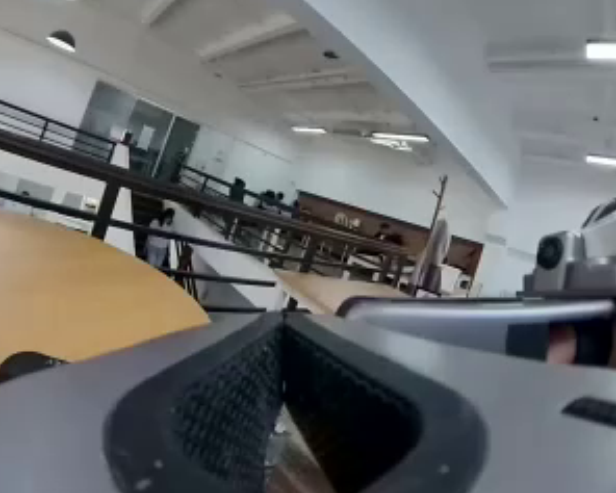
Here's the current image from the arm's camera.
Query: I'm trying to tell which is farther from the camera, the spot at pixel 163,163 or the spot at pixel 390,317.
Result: The spot at pixel 163,163.
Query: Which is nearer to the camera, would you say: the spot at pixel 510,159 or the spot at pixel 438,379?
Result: The spot at pixel 438,379.
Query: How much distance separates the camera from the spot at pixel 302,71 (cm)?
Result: About 517 cm.
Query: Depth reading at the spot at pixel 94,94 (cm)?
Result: About 479 cm.
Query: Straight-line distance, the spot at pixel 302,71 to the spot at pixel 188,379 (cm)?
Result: About 603 cm.
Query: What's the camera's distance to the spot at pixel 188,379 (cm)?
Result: About 7 cm.
